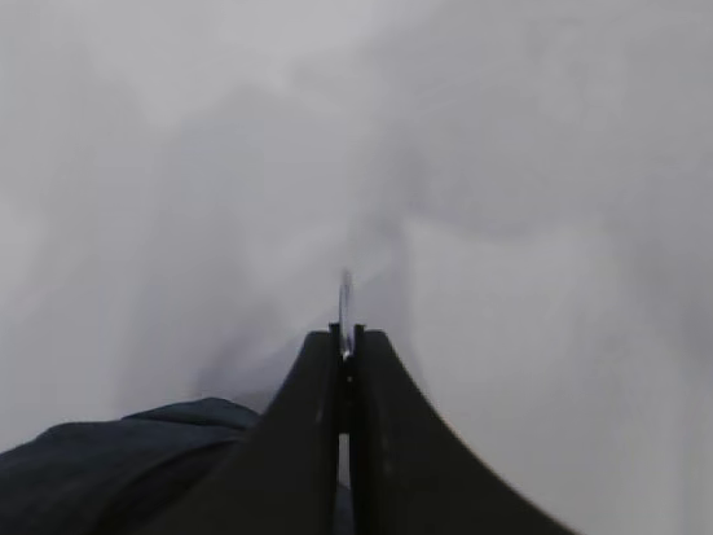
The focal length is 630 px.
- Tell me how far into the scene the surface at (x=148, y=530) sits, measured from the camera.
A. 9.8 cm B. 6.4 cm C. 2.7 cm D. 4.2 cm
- B
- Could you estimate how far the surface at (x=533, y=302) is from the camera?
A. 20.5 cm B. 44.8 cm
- A
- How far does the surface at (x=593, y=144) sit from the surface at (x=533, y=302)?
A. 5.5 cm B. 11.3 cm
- A
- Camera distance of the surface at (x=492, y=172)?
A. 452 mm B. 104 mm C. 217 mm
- C
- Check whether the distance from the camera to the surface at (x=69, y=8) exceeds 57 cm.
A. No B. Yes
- A
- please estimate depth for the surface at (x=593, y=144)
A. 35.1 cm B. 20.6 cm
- B
